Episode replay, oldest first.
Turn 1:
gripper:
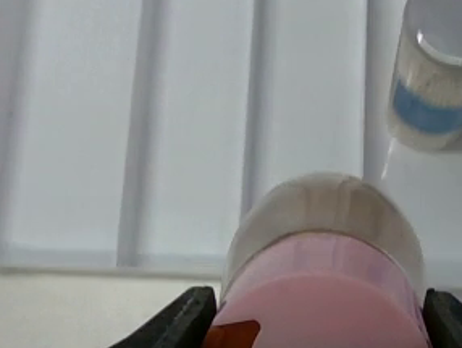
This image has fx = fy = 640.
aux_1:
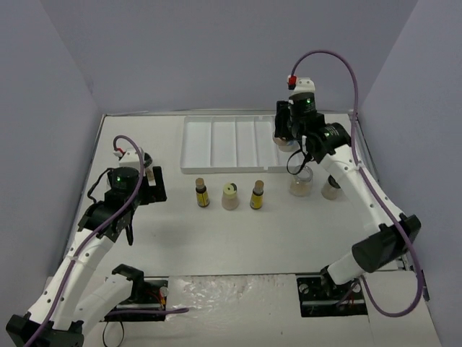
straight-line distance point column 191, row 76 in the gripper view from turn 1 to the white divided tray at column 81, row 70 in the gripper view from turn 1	83 mm
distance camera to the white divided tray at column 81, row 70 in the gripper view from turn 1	497 mm
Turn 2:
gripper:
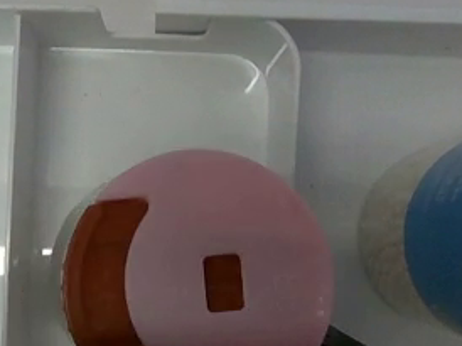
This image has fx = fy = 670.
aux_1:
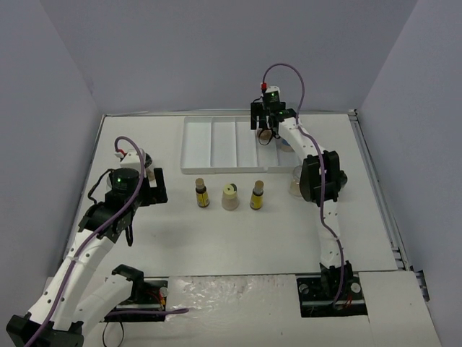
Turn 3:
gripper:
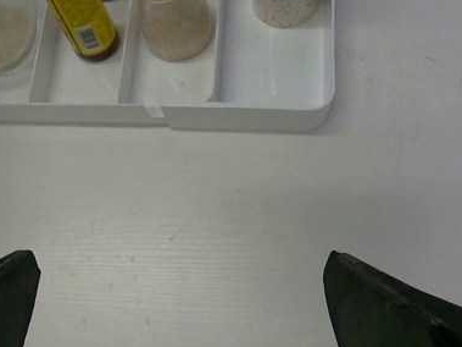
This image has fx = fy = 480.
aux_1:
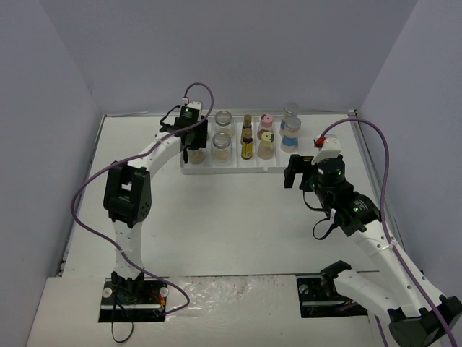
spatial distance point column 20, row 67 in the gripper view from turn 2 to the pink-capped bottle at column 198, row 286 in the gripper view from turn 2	121 mm
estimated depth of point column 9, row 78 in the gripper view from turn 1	505 mm
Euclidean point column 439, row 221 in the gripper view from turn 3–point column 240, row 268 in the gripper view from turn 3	156 mm
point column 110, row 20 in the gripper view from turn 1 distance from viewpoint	504 mm
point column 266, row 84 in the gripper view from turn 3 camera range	428 mm
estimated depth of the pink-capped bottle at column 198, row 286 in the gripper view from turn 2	113 mm
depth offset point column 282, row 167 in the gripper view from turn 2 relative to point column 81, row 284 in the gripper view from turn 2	100 mm
